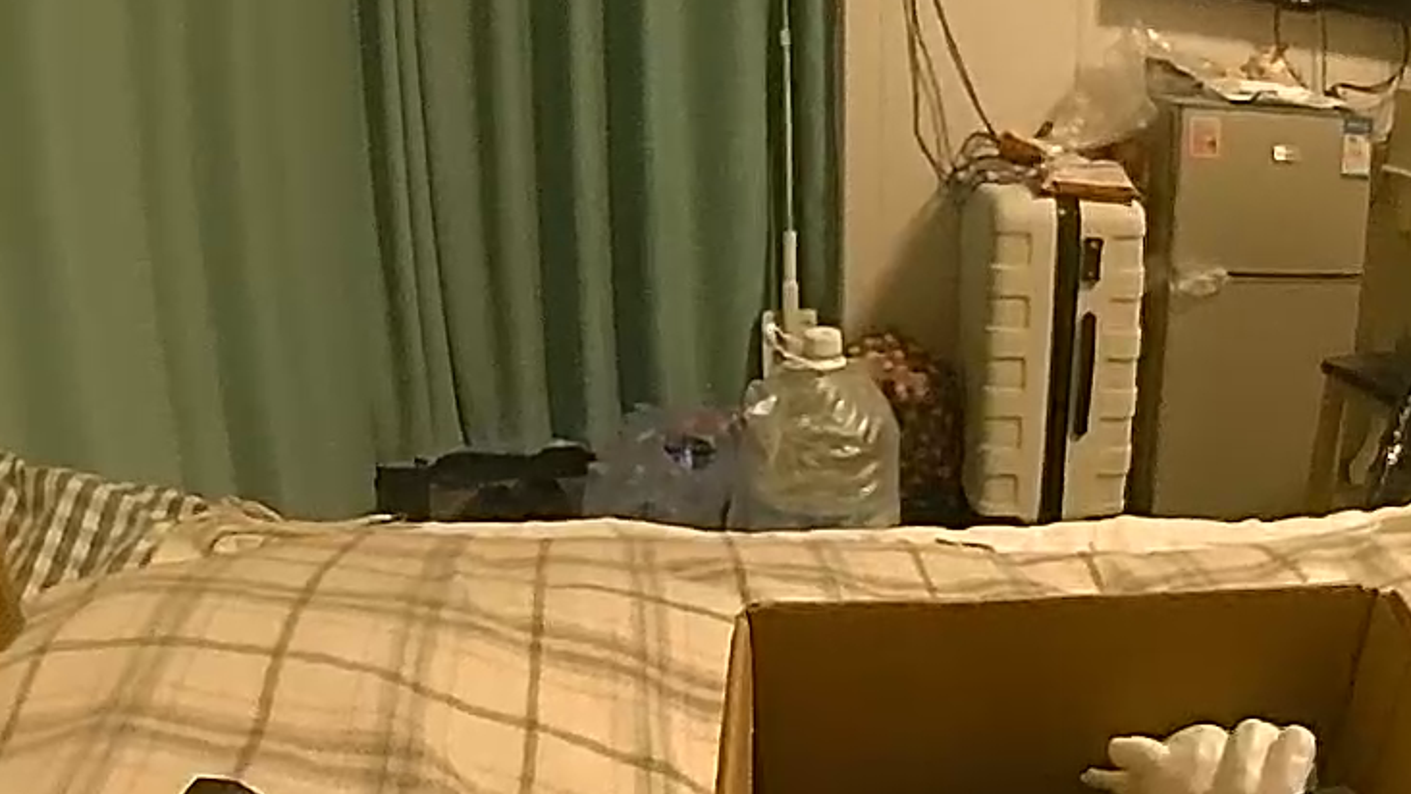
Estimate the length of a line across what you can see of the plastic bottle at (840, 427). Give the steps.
True size ≈ 24.2 cm
Endpoints: (743, 427), (897, 427)
Size in pixels = 897 − 743 = 154 px
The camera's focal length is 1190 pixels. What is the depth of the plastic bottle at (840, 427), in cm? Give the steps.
Depth = focal length × true size / size in pixels = 1190 × 24.2 / 154 = 187.0 cm
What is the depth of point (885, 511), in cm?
184.9
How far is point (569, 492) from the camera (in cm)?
219.7
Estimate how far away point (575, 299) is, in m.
2.382
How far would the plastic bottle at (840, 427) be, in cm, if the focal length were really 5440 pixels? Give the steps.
Depth = focal length × true size / size in pixels = 5440 × 24.2 / 154 = 854.9 cm
